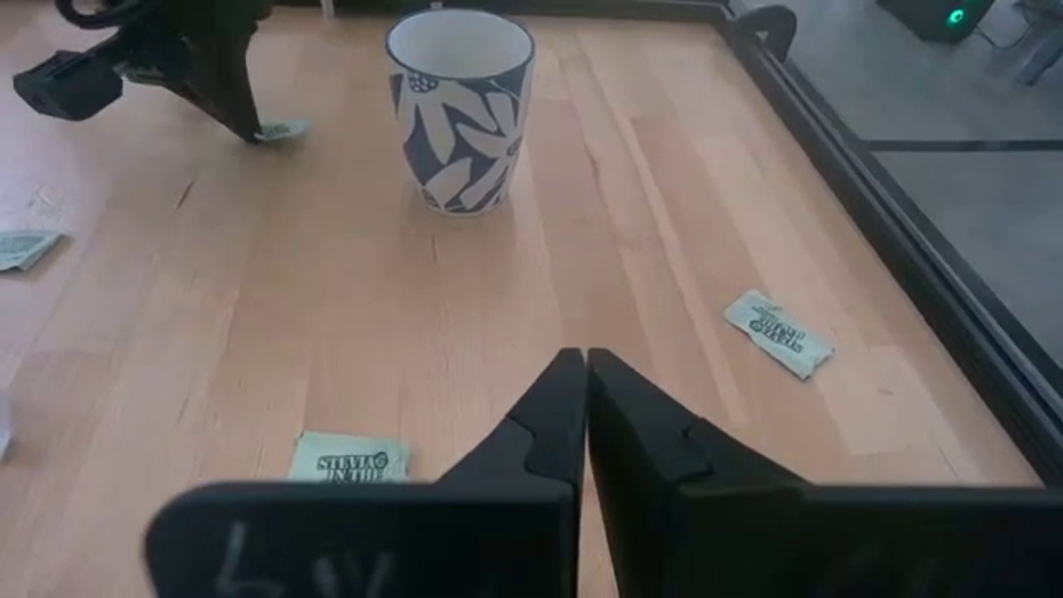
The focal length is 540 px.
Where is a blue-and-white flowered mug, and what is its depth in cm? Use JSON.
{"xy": [459, 50], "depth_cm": 33.4}
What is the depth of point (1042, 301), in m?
1.700
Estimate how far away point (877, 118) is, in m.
2.366
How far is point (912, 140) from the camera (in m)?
2.268
